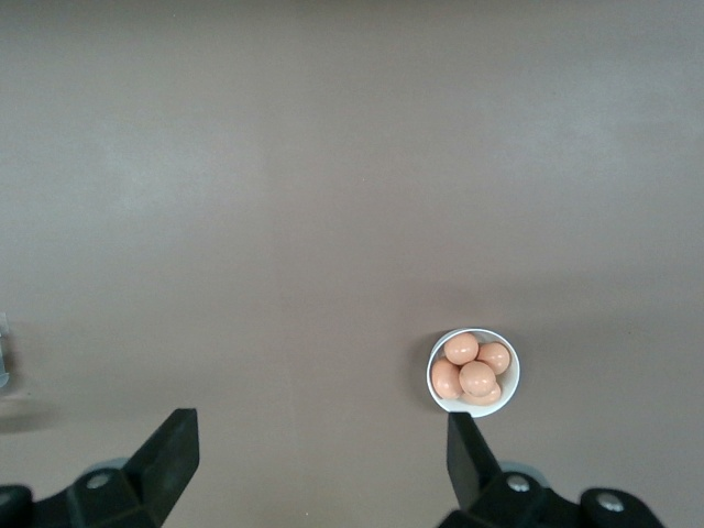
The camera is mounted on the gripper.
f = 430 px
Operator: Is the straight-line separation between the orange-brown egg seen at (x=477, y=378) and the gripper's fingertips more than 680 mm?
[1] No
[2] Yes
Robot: 1
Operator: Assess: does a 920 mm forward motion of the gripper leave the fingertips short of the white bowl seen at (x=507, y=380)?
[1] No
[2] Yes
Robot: 1
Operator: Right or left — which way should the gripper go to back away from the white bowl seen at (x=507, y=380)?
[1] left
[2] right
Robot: 1
